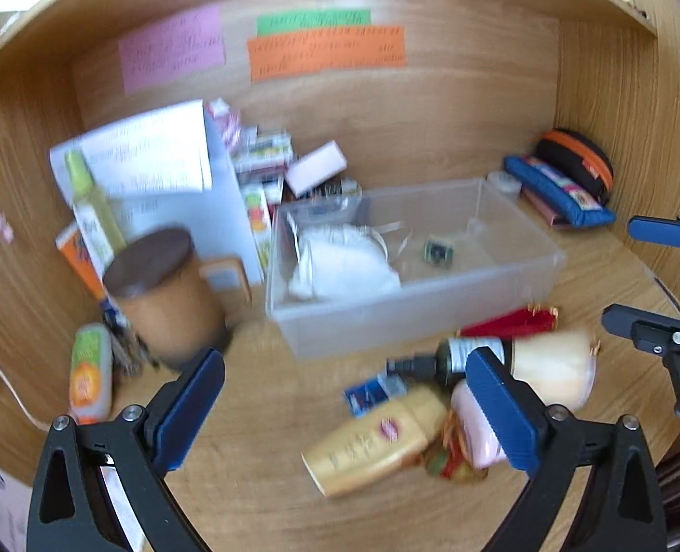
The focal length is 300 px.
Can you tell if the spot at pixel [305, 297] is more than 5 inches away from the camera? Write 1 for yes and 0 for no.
1
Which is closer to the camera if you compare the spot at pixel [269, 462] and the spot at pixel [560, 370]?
spot at pixel [560, 370]
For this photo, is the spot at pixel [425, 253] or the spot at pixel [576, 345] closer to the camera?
spot at pixel [576, 345]
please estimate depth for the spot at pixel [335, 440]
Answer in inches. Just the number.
7.0
